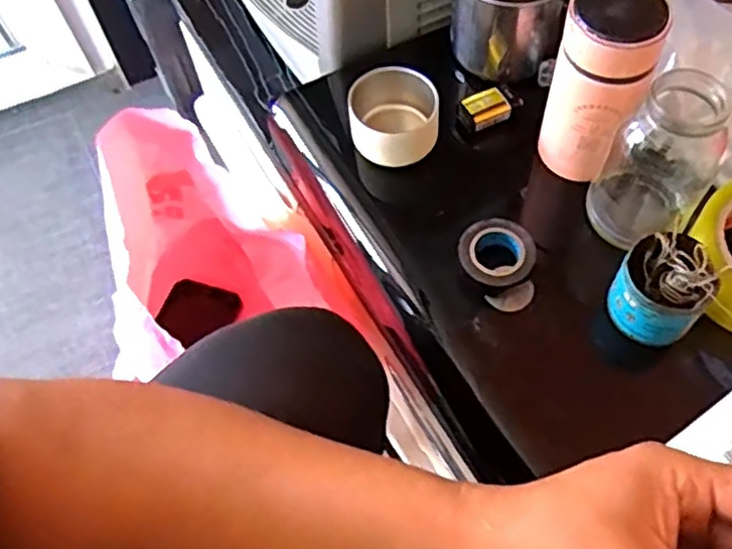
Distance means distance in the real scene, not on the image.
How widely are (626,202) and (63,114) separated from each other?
942 mm

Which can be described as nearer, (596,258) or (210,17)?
(596,258)

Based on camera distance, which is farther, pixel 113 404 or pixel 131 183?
pixel 131 183

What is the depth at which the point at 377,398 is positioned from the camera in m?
0.430

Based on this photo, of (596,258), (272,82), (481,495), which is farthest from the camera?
(272,82)

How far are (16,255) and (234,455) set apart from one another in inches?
31.67

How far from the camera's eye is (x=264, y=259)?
66.6 centimetres

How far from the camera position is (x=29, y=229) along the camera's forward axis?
99.5cm

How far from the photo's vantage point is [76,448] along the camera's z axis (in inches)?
11.75

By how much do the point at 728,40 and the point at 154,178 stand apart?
0.567 metres

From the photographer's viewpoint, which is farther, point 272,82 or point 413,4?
point 272,82

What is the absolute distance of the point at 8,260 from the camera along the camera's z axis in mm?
980

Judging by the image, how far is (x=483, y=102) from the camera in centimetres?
53.1

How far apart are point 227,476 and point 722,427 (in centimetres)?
29.8

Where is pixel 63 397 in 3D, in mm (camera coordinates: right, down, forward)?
(-129, 53, 315)

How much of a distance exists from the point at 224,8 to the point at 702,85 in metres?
0.512

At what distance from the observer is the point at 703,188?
1.392 feet

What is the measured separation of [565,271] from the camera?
0.583 m

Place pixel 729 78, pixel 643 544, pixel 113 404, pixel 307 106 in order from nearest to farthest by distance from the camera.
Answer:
pixel 643 544 → pixel 113 404 → pixel 729 78 → pixel 307 106

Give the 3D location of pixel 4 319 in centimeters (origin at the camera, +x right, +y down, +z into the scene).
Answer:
(-46.7, 5.8, 96.0)

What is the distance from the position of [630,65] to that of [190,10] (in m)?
0.513

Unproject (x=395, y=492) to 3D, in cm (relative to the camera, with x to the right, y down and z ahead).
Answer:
(1.2, 8.5, 27.3)

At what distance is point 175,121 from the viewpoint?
1.913ft
